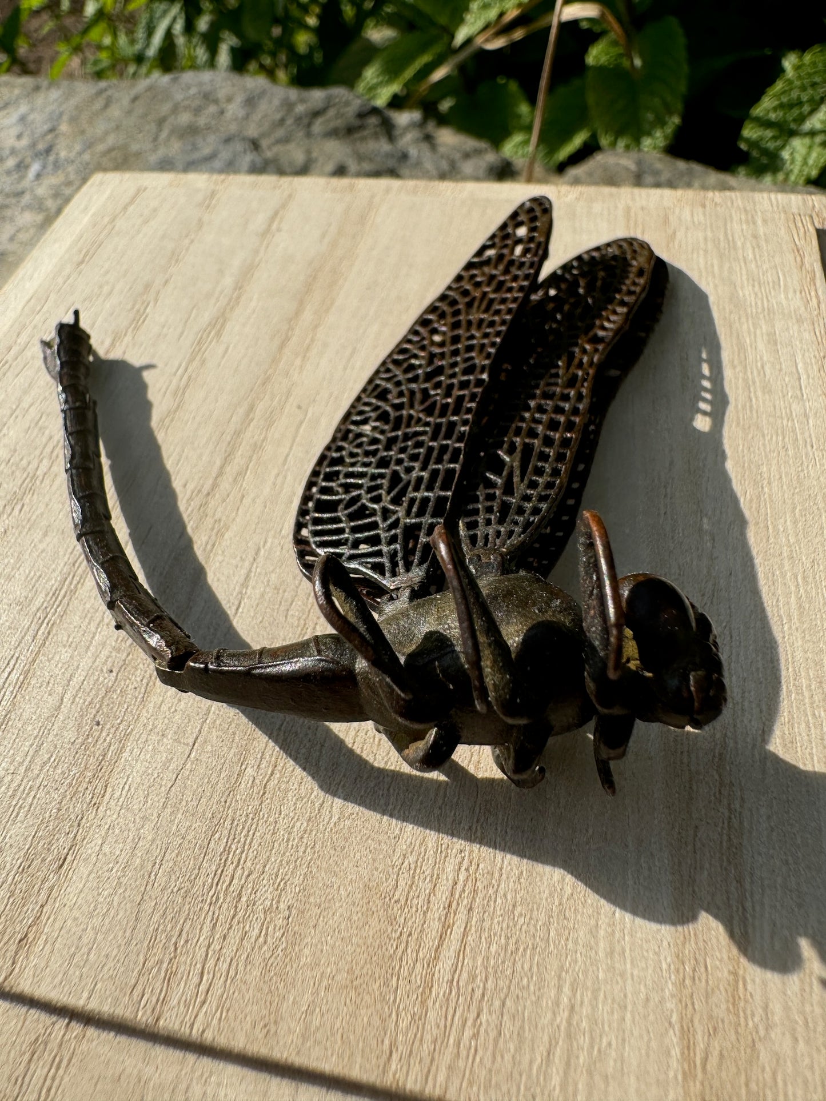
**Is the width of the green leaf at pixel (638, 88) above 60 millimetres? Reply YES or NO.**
NO.

